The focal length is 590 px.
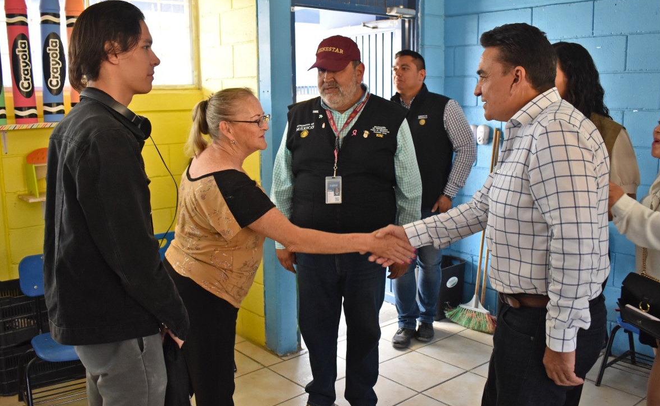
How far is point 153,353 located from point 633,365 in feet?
10.1

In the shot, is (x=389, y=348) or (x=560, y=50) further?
(x=389, y=348)

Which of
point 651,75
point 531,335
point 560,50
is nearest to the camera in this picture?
point 531,335

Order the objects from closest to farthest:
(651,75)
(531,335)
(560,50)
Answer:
(531,335), (560,50), (651,75)

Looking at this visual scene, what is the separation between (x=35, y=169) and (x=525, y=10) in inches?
132

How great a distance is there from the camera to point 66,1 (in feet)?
11.1

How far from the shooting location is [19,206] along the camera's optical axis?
346cm

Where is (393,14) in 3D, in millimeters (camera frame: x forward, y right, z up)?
(4325, 463, 1383)

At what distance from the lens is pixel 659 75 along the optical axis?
3463 mm

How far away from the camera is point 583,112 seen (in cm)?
264

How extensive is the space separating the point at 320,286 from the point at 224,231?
87cm

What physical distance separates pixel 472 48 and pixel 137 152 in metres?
3.33

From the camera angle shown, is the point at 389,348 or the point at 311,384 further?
the point at 389,348

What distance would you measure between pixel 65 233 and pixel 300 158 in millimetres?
1443

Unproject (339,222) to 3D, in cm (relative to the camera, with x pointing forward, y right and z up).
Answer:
(282, 4, -10)

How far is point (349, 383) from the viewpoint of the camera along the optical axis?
9.66 feet

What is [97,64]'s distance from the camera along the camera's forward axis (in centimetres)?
172

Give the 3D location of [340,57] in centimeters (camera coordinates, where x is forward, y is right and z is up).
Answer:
(287, 5, 71)

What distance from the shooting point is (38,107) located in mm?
3474

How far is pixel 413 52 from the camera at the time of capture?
13.0ft

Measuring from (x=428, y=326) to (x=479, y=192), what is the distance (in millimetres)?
2090

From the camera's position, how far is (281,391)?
132 inches

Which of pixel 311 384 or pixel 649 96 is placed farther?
pixel 649 96
